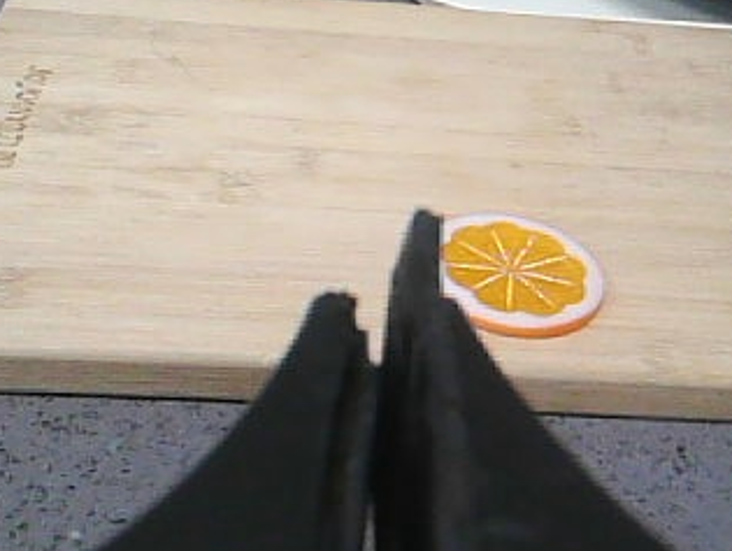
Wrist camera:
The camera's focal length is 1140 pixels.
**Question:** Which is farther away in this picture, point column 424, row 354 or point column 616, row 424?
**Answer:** point column 616, row 424

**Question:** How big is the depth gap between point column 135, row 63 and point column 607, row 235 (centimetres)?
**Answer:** 6.3

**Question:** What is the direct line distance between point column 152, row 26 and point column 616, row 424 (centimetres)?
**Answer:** 25.8

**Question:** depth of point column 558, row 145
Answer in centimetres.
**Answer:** 42.9

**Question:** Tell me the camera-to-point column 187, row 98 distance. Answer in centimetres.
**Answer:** 43.1

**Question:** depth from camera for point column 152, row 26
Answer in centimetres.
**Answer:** 47.4

